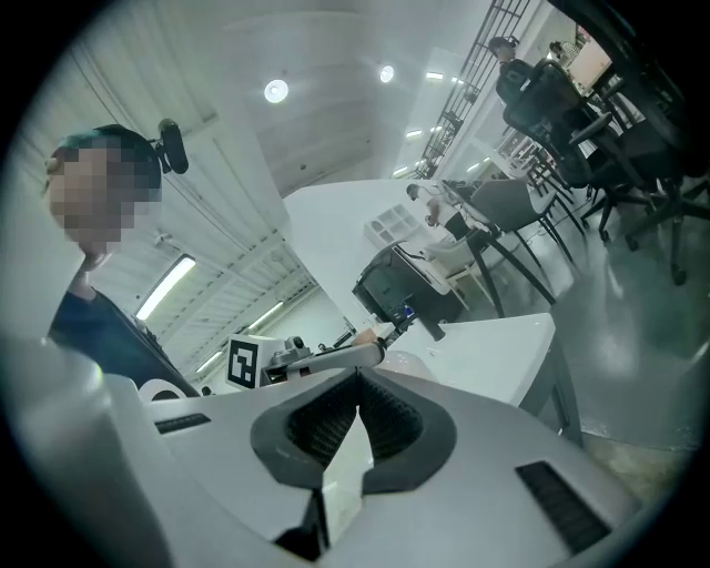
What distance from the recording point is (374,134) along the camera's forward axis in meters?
5.190

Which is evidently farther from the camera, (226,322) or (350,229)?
(226,322)

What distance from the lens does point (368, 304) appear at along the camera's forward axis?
199.6 centimetres

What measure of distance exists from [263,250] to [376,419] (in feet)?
9.420

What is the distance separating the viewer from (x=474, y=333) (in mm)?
389

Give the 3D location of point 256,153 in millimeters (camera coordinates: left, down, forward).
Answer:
(906, -1177, 1150)

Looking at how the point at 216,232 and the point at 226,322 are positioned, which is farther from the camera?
the point at 226,322

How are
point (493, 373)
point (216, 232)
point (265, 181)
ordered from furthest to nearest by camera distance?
point (216, 232) > point (265, 181) > point (493, 373)

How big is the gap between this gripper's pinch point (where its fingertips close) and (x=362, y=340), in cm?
8.9

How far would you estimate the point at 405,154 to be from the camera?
658.0 cm

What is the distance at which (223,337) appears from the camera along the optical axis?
3.472 metres

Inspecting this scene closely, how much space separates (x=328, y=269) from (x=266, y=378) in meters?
2.198

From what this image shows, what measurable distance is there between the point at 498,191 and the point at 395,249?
107.2cm

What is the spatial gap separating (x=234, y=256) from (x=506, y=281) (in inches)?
137.76

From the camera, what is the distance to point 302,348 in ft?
0.755

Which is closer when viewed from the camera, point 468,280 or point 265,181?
point 265,181

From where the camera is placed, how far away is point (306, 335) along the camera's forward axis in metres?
4.263

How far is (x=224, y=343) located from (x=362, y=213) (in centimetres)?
476.3

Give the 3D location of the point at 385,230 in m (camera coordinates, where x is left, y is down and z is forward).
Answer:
(-0.522, -0.996, 2.997)

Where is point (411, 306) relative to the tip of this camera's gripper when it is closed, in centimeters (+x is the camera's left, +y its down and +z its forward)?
(-18.8, 2.4, 43.9)

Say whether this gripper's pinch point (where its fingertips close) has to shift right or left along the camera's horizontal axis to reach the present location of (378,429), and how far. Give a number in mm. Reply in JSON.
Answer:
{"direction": "right", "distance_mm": 20}

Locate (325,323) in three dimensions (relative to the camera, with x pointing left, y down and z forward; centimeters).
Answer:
(85.0, 106.1, 438.4)

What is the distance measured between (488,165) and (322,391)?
6790 mm

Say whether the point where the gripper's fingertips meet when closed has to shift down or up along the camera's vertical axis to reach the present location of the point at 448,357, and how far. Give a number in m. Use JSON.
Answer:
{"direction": "down", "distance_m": 0.153}

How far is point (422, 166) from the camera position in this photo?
5.779 meters

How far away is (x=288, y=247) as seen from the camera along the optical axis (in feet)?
10.258

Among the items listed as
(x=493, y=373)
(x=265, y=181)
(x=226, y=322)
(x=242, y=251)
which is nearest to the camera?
(x=493, y=373)
